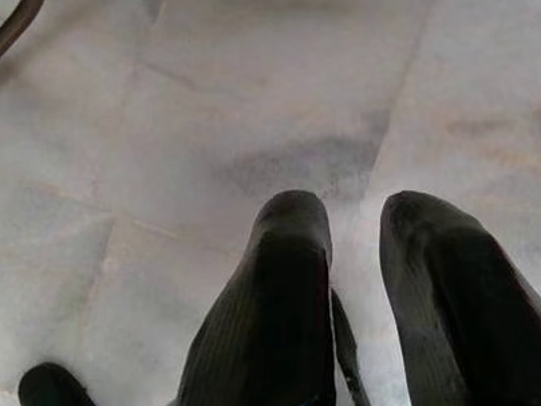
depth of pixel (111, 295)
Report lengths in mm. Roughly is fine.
681 mm
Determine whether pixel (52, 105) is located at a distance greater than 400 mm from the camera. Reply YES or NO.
YES
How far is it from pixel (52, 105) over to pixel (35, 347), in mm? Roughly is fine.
314 mm
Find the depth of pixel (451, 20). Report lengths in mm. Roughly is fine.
656 mm
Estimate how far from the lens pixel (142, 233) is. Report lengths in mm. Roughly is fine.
684 mm
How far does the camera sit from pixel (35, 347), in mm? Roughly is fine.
688 mm
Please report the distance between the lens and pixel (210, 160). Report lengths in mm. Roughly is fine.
681 mm
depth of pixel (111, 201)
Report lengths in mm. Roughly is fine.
694 mm
